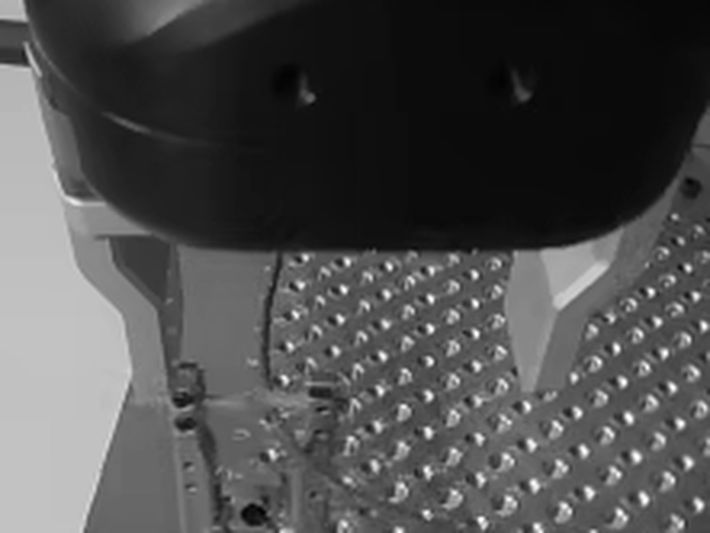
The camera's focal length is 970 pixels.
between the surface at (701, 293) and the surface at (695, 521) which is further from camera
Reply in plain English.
Of the surface at (701, 293) and the surface at (695, 521), the camera is farther from the surface at (701, 293).

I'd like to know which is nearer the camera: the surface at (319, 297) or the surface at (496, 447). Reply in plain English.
Weighing the surface at (319, 297) against the surface at (496, 447) for camera distance, the nearer is the surface at (496, 447).

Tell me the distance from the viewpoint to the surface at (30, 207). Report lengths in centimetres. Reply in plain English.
From the viewpoint of this photo, the surface at (30, 207) is 150.9 cm away.

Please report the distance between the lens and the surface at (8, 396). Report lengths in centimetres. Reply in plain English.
Looking through the camera, the surface at (8, 396) is about 121.4 cm away.

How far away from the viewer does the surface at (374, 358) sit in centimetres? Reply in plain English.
Seen from the camera, the surface at (374, 358) lies at a depth of 42.0 cm.

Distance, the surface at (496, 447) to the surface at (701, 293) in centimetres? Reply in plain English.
Taking depth into account, the surface at (496, 447) and the surface at (701, 293) are 14.3 cm apart.

